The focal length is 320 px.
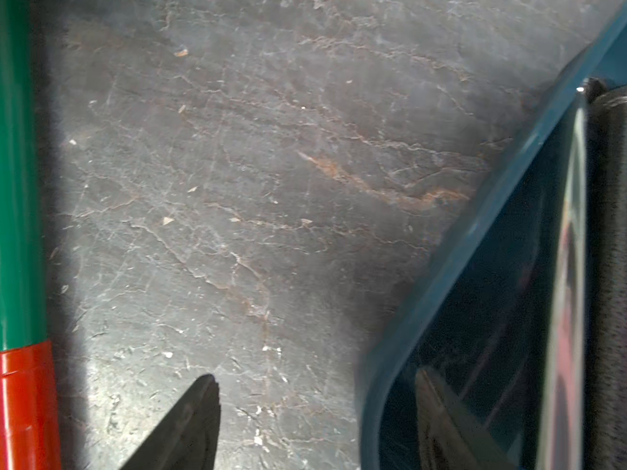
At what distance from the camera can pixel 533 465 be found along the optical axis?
144mm

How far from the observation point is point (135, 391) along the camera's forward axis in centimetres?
19.3

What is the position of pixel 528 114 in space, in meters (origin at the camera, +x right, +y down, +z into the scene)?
(0.174, -0.092, 0.256)

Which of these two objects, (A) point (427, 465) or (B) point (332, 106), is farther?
(B) point (332, 106)

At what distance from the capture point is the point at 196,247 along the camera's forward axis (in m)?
0.208

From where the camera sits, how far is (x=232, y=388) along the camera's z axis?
200mm

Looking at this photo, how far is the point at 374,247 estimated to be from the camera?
22.4cm

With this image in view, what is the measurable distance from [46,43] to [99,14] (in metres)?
0.039

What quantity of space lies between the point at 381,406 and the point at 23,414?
0.173 meters

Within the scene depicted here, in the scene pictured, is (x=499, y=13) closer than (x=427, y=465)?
No

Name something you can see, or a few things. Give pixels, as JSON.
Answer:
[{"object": "storage box", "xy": [505, 259]}]

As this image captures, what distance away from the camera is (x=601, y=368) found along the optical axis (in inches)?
6.19

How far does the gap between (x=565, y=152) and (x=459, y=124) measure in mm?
71

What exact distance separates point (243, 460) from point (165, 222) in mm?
142

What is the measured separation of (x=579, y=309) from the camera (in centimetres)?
16.6

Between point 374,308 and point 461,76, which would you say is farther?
point 461,76

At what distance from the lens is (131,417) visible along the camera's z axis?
0.191 m

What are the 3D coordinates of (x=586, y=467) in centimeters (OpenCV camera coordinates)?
(11.9, 9.4, 14.3)
